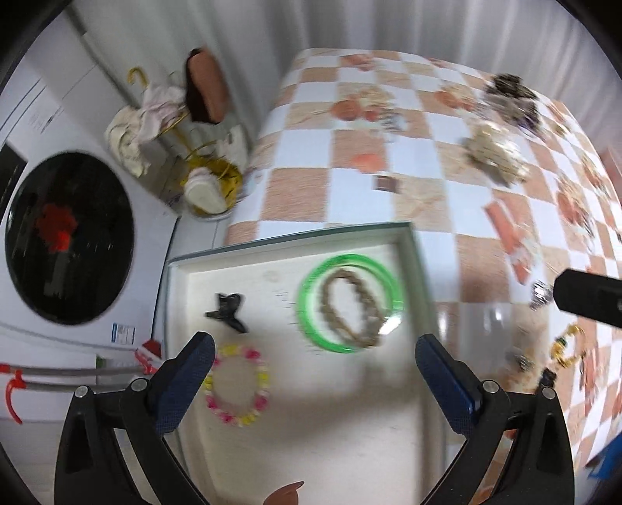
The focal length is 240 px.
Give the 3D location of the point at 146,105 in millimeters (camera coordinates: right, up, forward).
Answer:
(-488, 467, 450)

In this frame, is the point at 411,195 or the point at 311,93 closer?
the point at 411,195

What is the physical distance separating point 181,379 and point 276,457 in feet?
0.485

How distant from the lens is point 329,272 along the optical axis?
0.643 feet

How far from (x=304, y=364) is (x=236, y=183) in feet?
3.024

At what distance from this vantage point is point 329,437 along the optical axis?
157 millimetres

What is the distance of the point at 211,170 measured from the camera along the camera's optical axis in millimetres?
879

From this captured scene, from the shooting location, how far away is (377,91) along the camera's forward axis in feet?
0.937

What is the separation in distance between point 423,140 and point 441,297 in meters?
0.192

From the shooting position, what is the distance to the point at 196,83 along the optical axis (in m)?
0.444

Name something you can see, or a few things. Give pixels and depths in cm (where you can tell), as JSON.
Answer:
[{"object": "black hair clip", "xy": [228, 312], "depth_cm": 18.5}, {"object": "brown beaded bracelet", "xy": [351, 308]}, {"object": "washing machine", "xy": [70, 237]}, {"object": "white tray", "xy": [408, 408], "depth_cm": 15.8}]

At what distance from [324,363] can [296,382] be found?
0.092 ft

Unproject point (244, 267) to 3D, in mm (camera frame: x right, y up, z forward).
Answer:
(-63, -2, 212)

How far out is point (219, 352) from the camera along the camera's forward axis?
0.186 meters

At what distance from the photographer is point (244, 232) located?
228 millimetres

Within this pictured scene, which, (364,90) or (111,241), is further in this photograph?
(111,241)

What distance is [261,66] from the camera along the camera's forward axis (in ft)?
1.774
